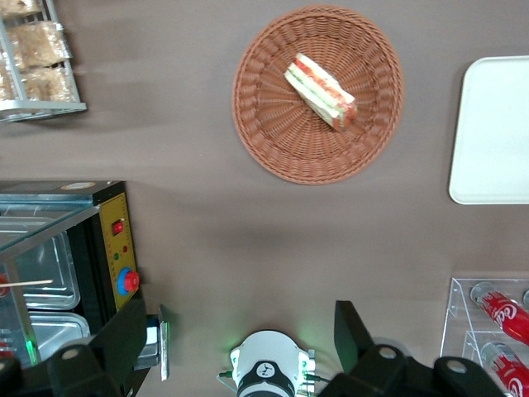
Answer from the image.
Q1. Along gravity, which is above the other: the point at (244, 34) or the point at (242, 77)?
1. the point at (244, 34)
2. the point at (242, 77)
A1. 2

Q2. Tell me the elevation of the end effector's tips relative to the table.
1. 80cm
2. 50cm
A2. 2

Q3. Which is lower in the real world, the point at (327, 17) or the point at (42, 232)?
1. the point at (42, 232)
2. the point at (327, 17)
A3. 2

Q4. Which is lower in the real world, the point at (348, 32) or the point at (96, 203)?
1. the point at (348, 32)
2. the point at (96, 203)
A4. 1

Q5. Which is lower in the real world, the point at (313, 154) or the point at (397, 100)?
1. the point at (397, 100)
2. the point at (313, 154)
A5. 2

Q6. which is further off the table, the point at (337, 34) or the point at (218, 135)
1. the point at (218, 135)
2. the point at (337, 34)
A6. 2

